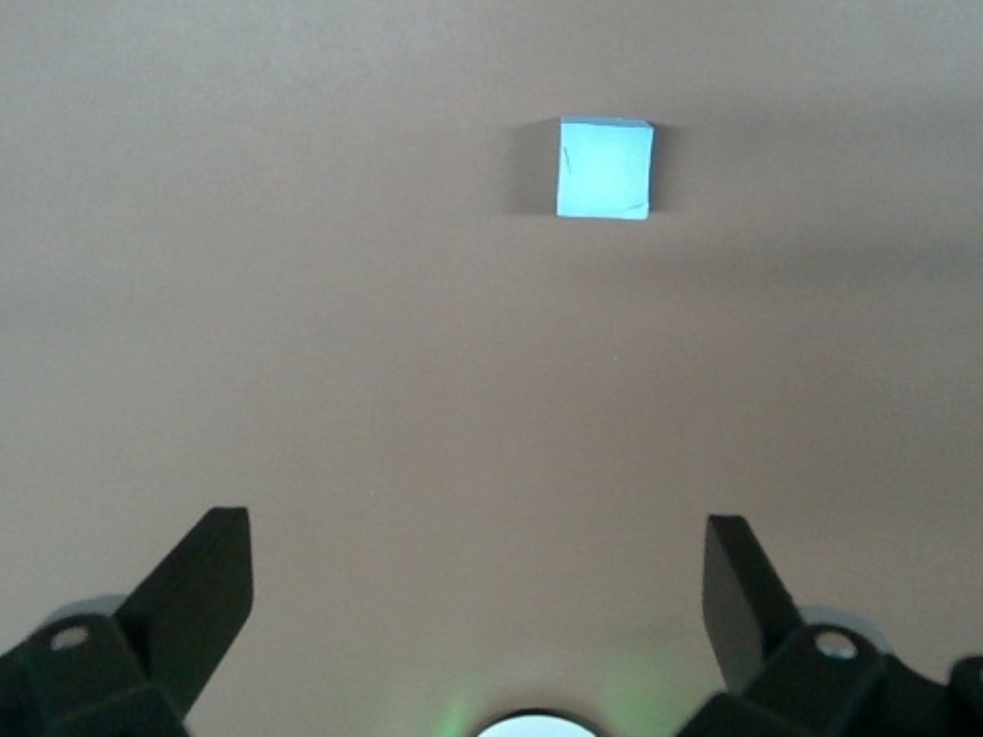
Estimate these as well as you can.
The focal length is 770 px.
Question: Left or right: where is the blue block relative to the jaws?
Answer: right

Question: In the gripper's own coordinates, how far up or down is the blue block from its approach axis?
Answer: up: 9.5 cm

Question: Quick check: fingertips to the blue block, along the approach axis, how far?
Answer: 34.6 cm

